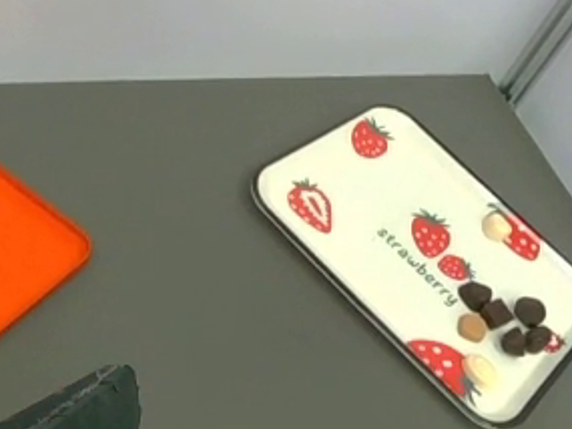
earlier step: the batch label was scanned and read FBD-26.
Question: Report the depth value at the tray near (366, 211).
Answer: about 82.0 cm

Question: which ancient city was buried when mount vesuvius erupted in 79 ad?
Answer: pompeii

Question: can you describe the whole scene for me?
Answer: a white tray with a dark rim and strawberry pictures sits on a grey table, with a group of small brown, dark and cream pieces toward its lower right end. part of a flat orange object shows at the left edge, and something dark pokes in at the bottom left corner.

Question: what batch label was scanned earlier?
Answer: FBD-26

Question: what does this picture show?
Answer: a strawberry-patterned tray holding some small chocolate-like pieces on a grey table, with part of an orange object off to the left.

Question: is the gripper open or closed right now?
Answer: can't tell, since only a dark piece at the bottom left edge is in view.

